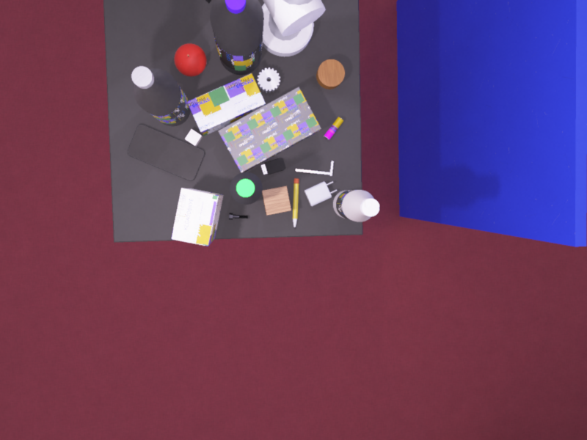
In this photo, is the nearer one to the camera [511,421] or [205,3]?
[205,3]

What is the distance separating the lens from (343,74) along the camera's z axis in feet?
3.581

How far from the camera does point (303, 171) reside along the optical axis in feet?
3.671

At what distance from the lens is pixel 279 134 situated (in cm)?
105.3

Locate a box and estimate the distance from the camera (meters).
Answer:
[270,130], 1.051 meters

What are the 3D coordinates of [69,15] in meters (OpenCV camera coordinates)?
(-0.797, -0.729, 1.897)

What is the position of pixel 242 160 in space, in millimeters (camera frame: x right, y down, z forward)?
(-100, -116, 1050)

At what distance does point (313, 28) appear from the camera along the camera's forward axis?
1111mm

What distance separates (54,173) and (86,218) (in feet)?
0.650

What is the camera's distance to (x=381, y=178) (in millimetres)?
2013

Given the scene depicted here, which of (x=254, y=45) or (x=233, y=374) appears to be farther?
(x=233, y=374)

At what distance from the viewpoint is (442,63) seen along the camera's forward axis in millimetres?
1526

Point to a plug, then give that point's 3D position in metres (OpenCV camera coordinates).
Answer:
(318, 193), at (0.053, -0.056, 1.109)

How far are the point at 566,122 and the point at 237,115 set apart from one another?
59.8 centimetres

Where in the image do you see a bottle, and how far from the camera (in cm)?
(160, 95), 87.4 cm

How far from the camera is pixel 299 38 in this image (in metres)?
1.075

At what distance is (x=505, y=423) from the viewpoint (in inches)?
82.79

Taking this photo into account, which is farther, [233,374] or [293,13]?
[233,374]

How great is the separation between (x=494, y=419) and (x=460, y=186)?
1.156 metres

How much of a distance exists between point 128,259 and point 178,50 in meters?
1.100
